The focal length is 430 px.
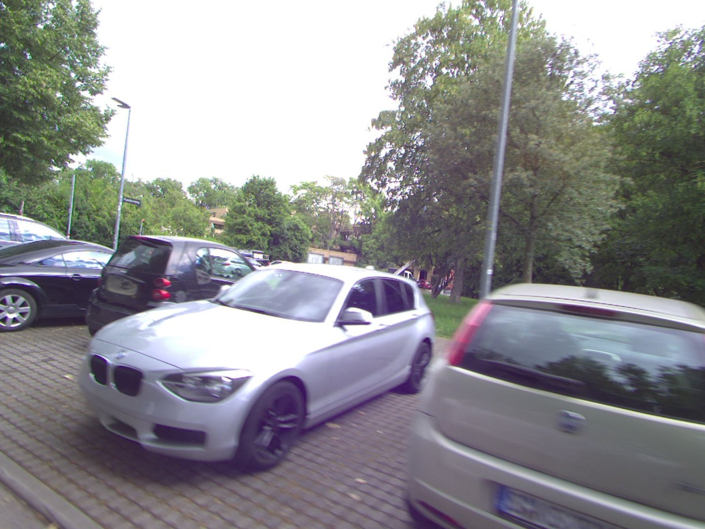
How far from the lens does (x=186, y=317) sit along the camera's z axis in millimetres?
3585

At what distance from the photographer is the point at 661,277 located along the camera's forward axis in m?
16.7

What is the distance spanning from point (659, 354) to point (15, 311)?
7549mm

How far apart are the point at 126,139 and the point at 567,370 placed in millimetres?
17552

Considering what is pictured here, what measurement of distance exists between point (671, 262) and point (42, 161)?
22.2 m

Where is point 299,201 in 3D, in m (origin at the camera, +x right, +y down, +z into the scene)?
(-9.46, -10.81, 78.09)

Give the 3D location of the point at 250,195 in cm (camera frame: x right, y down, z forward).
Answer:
(-1177, -760, 5008)

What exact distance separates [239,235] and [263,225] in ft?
14.4

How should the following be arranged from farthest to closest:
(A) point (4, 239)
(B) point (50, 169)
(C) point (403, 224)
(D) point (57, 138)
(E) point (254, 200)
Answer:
(E) point (254, 200)
(C) point (403, 224)
(B) point (50, 169)
(D) point (57, 138)
(A) point (4, 239)

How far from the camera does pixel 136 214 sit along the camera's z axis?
35732mm

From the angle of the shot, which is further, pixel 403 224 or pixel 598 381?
pixel 403 224

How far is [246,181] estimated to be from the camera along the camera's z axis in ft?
157

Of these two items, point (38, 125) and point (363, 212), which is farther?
point (363, 212)

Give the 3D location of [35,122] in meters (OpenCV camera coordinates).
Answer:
(-9.21, -3.94, 12.65)

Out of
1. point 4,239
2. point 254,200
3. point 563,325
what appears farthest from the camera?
point 254,200

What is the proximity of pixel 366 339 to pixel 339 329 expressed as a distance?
1.26 ft

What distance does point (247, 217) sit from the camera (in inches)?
1798

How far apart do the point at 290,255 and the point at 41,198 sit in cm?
2341

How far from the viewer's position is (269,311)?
4.08 metres

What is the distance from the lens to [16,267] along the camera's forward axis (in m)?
6.19

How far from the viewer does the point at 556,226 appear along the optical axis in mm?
10588

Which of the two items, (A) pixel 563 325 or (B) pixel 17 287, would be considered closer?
(A) pixel 563 325

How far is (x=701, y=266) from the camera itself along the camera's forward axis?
55.7ft
